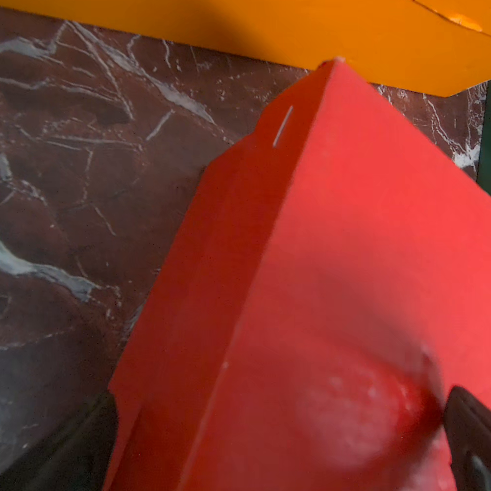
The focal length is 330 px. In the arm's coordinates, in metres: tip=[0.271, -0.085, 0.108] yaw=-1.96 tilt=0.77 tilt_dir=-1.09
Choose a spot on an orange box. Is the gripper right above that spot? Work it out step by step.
Orange box: pixel (441, 5)
Where the gripper would land: (279, 401)
Gap right in the picture ≈ 0.098 m
Gap up in the picture ≈ 0.154 m
Picture right, in the arm's axes = (cos(yaw), sin(yaw)) = (cos(-1.96), sin(-1.96)) = (-0.379, -0.925)
Picture up, in the arm's axes = (-sin(yaw), cos(yaw)) = (0.925, -0.379)
Move = gap right · picture right + gap up · picture up = 0.098 · (-0.379, -0.925) + 0.154 · (0.925, -0.379) = (0.105, -0.149) m
Target = tip + move = (0.271, -0.085) + (0.105, -0.149) = (0.376, -0.234) m
Length of the move = √(0.105² + (-0.149)²) = 0.182 m
Lined up (within 0.02 m)? 0.182 ≥ 0.02, so no
